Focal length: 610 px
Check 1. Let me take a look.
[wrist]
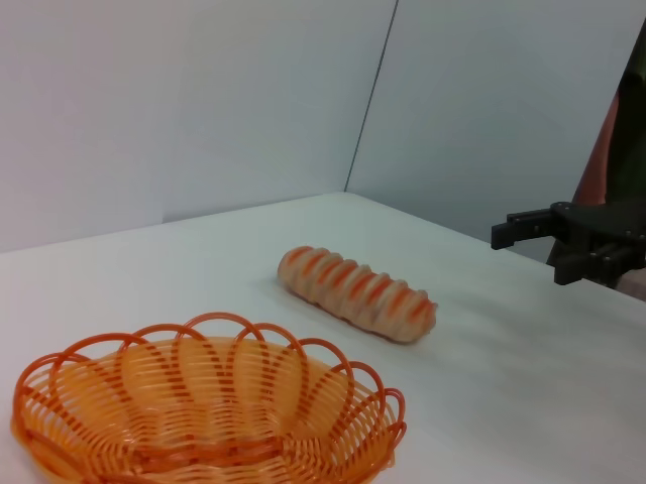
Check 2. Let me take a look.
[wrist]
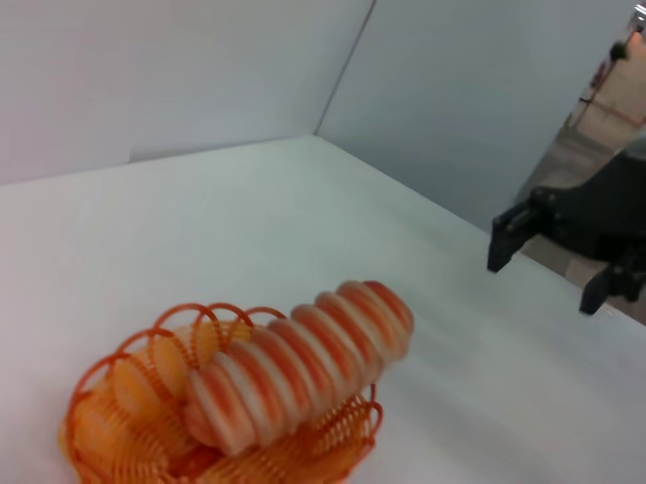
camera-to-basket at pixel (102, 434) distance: 29 cm.
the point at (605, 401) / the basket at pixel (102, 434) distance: 45 cm.
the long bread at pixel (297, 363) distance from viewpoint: 31 cm.
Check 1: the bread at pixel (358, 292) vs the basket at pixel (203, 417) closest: The basket.
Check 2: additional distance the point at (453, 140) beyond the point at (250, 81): 18 cm.
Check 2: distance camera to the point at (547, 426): 48 cm.
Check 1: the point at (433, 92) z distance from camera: 86 cm.
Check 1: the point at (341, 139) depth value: 86 cm.
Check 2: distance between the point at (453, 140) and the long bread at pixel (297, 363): 63 cm.
